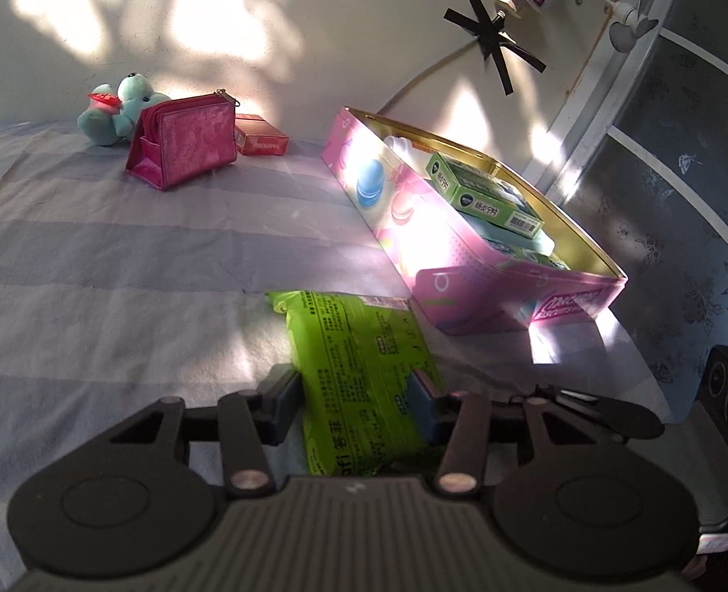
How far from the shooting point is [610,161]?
0.529m

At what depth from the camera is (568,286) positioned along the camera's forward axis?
0.264 m

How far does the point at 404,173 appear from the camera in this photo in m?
0.272

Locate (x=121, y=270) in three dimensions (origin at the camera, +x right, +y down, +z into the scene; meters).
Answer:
(-0.142, -0.015, 0.171)

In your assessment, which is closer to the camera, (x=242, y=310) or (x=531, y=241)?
(x=242, y=310)

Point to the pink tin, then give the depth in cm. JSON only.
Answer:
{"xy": [480, 276], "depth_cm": 21.5}

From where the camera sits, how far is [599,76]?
46.7 cm

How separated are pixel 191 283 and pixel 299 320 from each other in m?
0.075

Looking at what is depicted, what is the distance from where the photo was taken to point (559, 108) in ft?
1.825

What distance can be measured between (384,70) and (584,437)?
48.9 centimetres

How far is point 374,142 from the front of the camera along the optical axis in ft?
1.009

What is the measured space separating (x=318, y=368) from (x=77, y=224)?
0.193m

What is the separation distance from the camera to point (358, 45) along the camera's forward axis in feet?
1.232

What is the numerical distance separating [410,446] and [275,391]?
0.202 ft

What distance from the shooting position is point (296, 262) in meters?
0.238

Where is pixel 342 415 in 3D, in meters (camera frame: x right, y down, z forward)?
(-0.009, 0.049, 0.138)

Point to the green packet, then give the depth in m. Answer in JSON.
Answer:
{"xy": [362, 371], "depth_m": 0.157}

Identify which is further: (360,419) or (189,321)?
(189,321)

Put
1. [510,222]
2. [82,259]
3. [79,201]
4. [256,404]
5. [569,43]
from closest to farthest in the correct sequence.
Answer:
[256,404] → [82,259] → [79,201] → [510,222] → [569,43]
